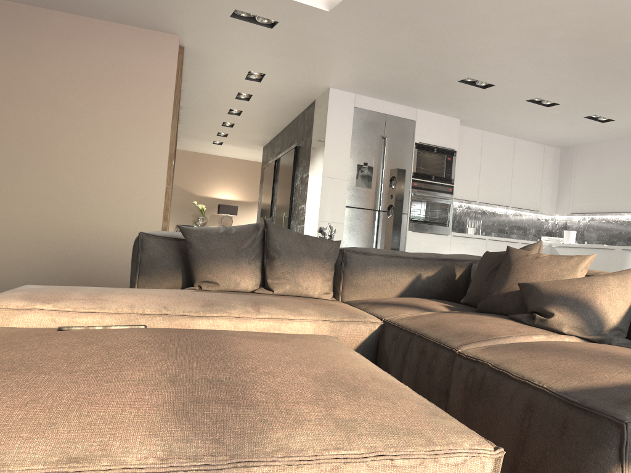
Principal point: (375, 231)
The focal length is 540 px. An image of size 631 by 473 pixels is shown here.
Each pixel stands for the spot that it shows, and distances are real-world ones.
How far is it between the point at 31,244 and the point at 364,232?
336 cm

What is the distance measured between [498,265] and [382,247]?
3858 millimetres

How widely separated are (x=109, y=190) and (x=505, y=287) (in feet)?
12.4

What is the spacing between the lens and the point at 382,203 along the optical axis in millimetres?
6585

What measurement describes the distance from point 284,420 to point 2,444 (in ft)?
1.24

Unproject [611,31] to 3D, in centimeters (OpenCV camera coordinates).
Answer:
(180, -153, 413)

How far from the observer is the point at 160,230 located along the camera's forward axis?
4929mm

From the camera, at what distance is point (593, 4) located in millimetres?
3735

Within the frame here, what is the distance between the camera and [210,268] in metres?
2.62

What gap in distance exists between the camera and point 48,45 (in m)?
4.62

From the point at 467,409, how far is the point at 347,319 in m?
0.83

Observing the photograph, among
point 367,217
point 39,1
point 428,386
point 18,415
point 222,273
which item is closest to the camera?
point 18,415

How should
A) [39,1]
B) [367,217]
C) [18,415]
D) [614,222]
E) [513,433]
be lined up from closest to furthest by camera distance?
[18,415] → [513,433] → [39,1] → [367,217] → [614,222]

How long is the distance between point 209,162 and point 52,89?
7.53 m

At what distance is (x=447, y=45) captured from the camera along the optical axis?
4.68 metres

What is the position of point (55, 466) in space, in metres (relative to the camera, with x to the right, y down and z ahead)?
(-0.40, 0.30, 0.69)

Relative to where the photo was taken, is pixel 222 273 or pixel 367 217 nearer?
pixel 222 273

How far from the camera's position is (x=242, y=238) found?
8.96 feet

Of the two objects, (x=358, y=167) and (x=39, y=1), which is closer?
(x=39, y=1)

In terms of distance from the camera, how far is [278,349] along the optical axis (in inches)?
50.3

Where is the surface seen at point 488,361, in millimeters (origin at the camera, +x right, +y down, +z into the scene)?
(337, 387, 1605)

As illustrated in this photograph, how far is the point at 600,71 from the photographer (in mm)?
5008

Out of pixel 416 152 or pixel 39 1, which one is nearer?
pixel 39 1
